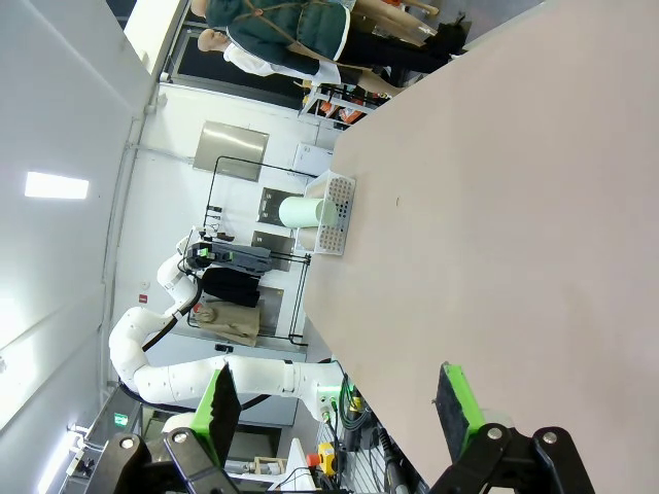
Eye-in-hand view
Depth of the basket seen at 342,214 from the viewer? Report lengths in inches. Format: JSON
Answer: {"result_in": 36.2}
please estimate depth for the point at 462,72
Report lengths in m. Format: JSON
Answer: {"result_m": 0.492}
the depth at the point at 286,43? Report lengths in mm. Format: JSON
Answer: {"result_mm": 1771}
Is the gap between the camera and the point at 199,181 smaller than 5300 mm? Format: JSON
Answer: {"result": true}
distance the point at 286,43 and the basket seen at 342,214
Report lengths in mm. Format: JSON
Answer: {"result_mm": 1381}
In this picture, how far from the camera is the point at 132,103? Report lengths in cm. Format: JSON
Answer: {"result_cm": 317.7}
